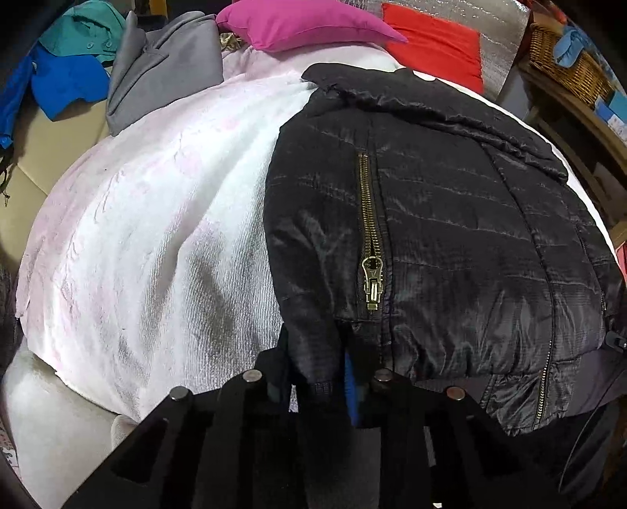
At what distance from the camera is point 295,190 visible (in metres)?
0.154

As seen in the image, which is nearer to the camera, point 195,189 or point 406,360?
point 406,360

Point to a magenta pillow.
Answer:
(306,23)

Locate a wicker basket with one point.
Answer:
[578,78]

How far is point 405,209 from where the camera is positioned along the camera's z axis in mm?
155

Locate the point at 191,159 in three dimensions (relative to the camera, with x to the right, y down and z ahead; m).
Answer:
(-0.128, -0.112, 0.212)

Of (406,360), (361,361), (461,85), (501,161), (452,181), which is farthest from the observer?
(461,85)

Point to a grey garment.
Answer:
(164, 78)

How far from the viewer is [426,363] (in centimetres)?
11.9

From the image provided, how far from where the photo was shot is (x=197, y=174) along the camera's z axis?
0.198 m

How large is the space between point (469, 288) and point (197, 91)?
1.869 ft

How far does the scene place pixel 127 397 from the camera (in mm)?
129

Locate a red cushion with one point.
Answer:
(435,51)

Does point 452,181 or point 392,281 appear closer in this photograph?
point 392,281

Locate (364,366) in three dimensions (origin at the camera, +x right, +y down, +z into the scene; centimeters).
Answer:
(1.8, 3.5, 7.9)

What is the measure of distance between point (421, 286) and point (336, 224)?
0.062m

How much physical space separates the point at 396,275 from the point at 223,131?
252 millimetres

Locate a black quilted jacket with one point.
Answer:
[450,227]

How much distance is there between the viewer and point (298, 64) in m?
0.425

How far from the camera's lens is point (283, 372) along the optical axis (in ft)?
0.256

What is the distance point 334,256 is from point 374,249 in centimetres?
2.4

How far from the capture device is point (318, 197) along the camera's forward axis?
0.153 m
